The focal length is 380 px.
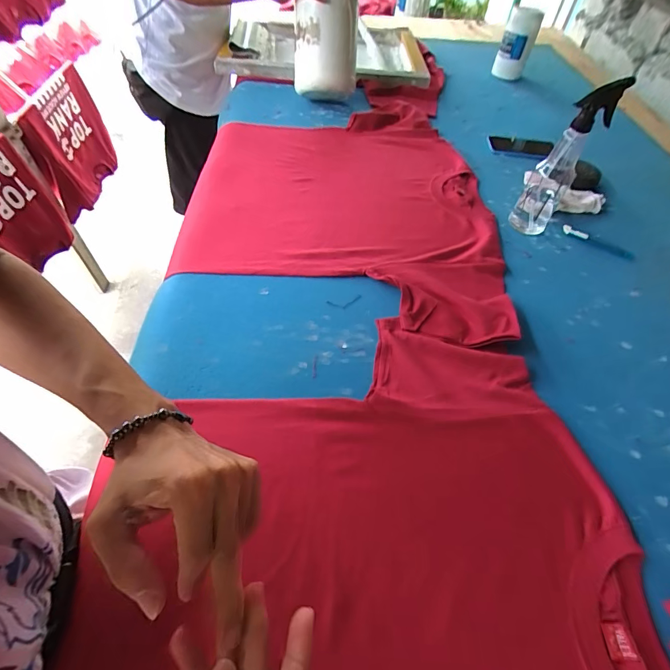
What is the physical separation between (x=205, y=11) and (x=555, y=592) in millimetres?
1345

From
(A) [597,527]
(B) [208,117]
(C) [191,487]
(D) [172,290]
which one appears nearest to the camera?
(C) [191,487]

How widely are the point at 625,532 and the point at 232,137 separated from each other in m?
0.98

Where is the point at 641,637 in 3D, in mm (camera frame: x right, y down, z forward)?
(283, 280, 347)

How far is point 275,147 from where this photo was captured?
2.752 feet

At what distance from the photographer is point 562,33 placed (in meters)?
1.63

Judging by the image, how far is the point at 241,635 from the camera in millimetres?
224

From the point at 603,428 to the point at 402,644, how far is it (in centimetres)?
35.2

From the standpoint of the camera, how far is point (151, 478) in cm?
22.8

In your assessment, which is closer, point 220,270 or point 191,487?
point 191,487

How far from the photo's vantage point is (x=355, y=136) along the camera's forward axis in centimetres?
88.6

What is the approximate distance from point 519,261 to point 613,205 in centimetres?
31.0

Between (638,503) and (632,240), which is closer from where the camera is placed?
(638,503)

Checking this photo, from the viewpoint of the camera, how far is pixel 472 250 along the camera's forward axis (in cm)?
65.6

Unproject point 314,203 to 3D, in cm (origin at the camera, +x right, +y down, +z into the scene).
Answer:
(-4.0, -25.2, 71.7)

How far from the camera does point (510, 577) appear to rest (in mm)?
374

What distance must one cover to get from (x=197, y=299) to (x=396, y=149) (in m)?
0.60

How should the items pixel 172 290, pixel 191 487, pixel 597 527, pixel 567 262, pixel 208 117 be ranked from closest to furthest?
1. pixel 191 487
2. pixel 597 527
3. pixel 172 290
4. pixel 567 262
5. pixel 208 117

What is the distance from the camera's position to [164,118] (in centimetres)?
115.2

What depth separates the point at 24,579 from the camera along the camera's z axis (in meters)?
0.28

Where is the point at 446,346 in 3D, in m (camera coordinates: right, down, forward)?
(0.157, 0.016, 0.530)

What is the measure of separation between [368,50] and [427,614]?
138.7 centimetres

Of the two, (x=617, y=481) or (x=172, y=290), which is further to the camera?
(x=172, y=290)
